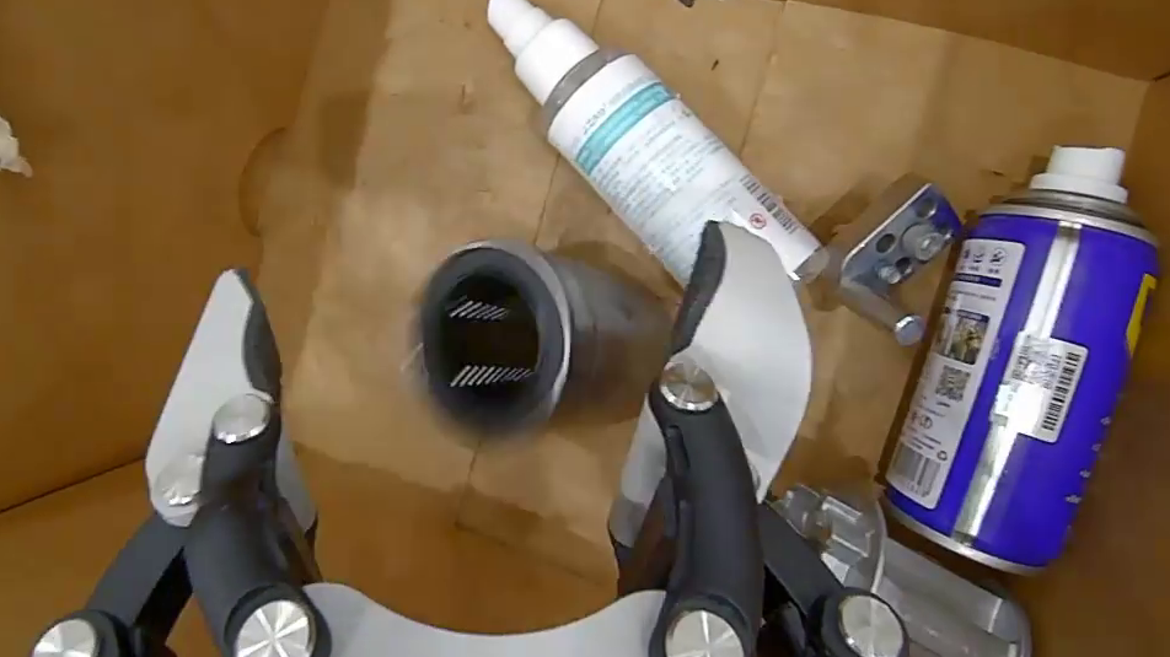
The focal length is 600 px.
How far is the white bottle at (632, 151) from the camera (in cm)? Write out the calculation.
Physical size: about 3.8 cm
Endpoints: (596, 187), (682, 103)
Apparent size = sqrt((682 - 596)^2 + (187 - 103)^2) = 120 px
Distance from the camera = focal length * physical size / apparent size = 600 * 3.8 / 120 = 19.0 cm
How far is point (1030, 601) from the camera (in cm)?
15.7
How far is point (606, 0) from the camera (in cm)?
21.9
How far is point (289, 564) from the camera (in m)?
0.07
